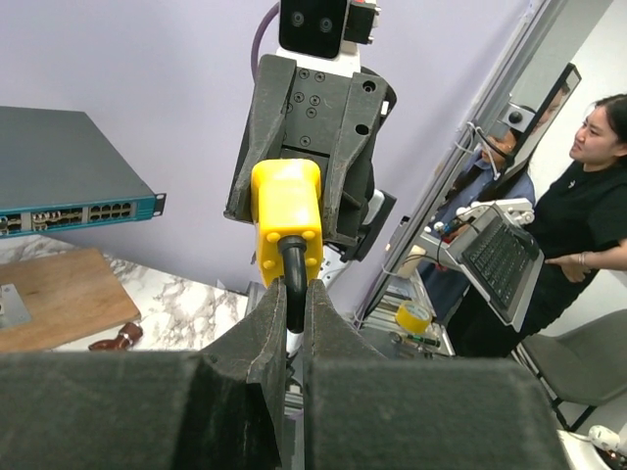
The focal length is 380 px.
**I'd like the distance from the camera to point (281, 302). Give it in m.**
It's roughly 0.115 metres from the lens.

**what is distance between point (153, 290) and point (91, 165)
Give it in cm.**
approx 35.0 centimetres

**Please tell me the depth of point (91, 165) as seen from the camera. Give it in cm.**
Its depth is about 58.1 centimetres.

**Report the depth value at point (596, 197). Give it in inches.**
I'd say 49.2 inches.

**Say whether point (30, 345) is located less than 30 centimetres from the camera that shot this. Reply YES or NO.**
NO

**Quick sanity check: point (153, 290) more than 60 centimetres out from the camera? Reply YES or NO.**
YES

